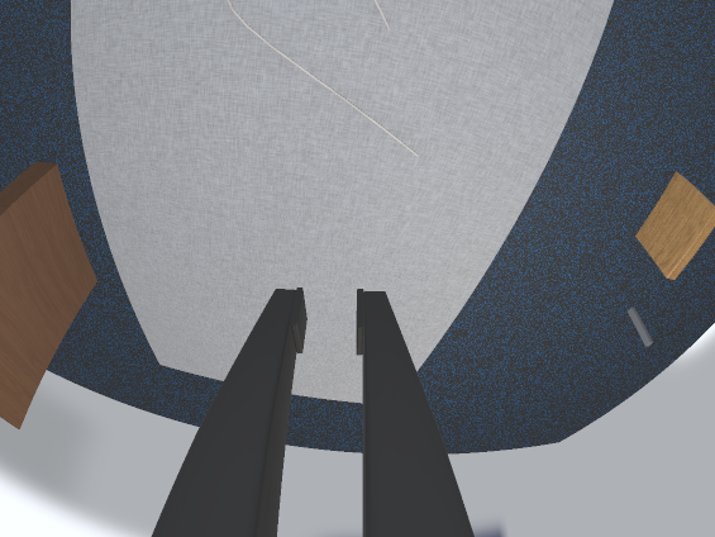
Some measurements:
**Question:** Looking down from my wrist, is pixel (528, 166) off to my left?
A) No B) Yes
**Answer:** A)

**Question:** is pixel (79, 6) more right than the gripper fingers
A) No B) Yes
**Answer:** A)

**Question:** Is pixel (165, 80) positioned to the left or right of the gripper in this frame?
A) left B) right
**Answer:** A)

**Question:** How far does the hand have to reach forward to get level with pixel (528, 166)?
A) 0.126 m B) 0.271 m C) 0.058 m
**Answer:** B)

